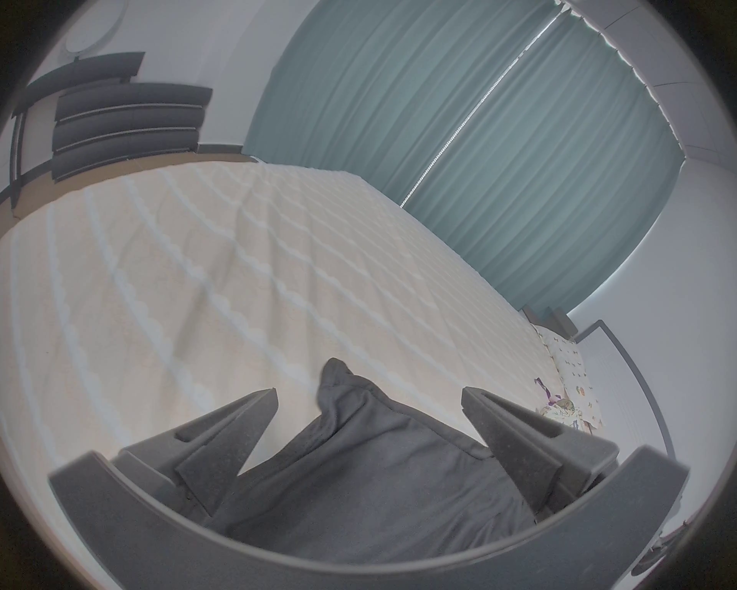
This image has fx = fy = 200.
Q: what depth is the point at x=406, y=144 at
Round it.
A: 117cm
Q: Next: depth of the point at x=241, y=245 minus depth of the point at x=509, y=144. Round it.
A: -68cm
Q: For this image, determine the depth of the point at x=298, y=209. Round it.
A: 42cm
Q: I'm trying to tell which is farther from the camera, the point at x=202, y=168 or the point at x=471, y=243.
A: the point at x=471, y=243
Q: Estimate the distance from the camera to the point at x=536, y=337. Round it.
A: 101cm
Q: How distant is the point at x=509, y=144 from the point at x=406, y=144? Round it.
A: 71cm
